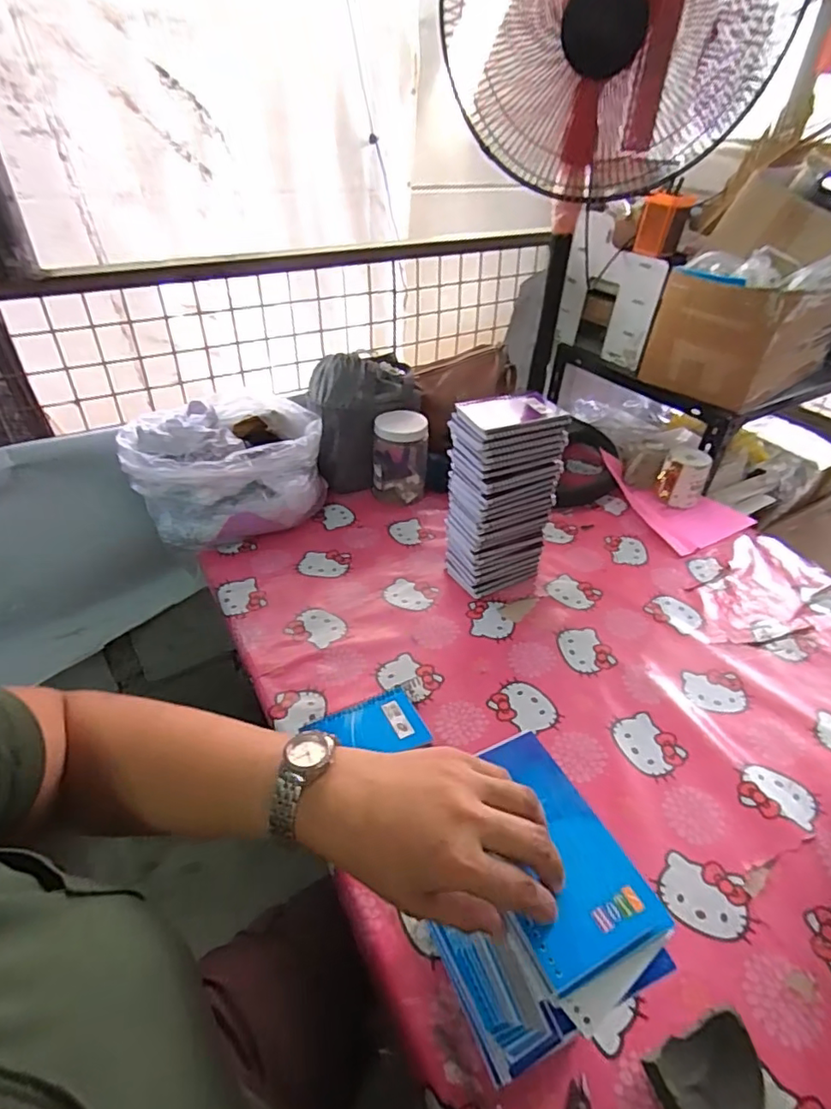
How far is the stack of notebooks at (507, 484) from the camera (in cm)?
83.7
